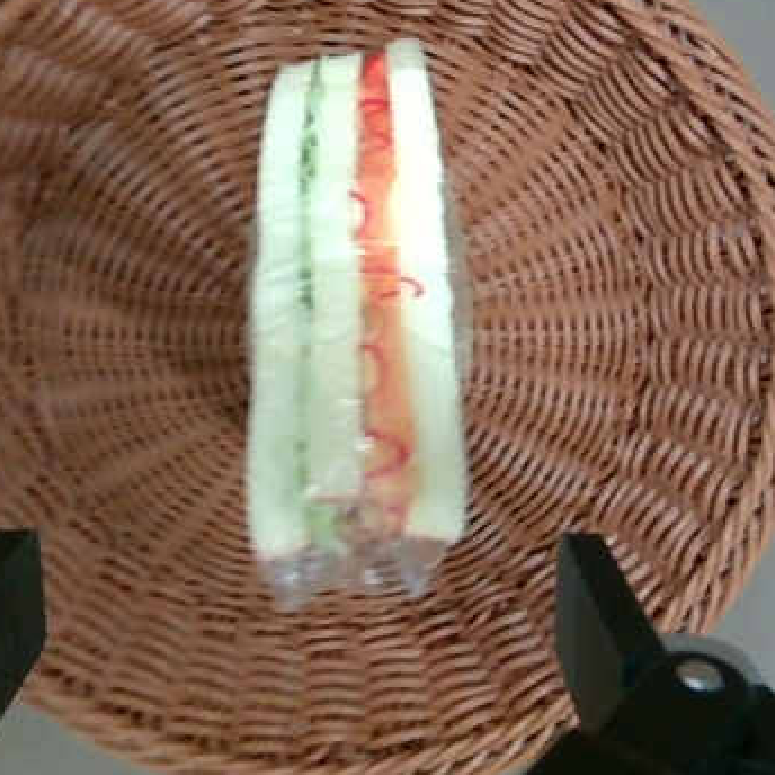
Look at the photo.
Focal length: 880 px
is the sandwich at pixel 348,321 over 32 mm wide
yes
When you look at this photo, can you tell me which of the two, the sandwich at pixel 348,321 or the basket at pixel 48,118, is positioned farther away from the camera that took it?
Probably the basket.
